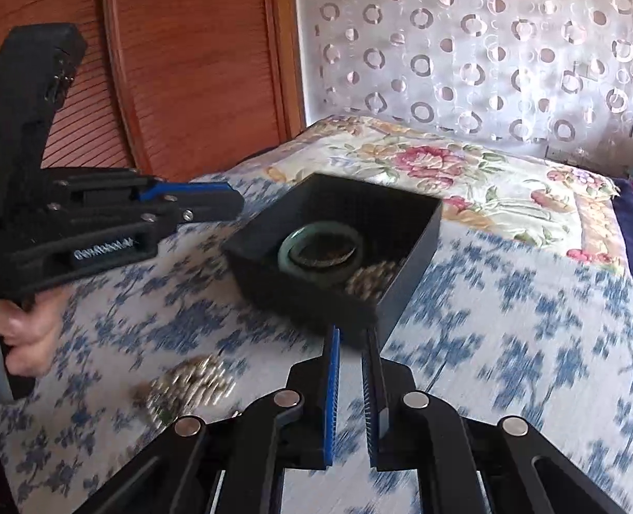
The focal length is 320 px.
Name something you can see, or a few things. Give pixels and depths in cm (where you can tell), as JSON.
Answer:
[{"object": "box", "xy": [404, 271], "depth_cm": 18.9}, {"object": "loose bead bracelet", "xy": [186, 387]}, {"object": "soft bed", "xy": [533, 350], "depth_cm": 18.1}]

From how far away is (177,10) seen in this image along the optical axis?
2.357 ft

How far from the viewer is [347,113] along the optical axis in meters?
2.15

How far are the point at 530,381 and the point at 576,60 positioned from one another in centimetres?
199.9

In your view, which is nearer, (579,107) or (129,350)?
(129,350)

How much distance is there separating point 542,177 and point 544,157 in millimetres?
936

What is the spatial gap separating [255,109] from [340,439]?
4.209 ft

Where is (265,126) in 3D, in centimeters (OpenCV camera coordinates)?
(-22.9, -55.6, 128.0)

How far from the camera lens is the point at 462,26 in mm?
1373

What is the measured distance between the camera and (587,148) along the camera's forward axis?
1.32m

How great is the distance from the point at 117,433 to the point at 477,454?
228 millimetres

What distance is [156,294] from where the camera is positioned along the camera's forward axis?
281 millimetres

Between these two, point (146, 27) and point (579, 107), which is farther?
point (579, 107)

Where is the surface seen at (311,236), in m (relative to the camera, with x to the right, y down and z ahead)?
(-0.004, -0.018, 0.280)

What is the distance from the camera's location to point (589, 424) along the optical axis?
125 millimetres

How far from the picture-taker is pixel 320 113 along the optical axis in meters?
2.26

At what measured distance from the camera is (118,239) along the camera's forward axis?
0.343 ft
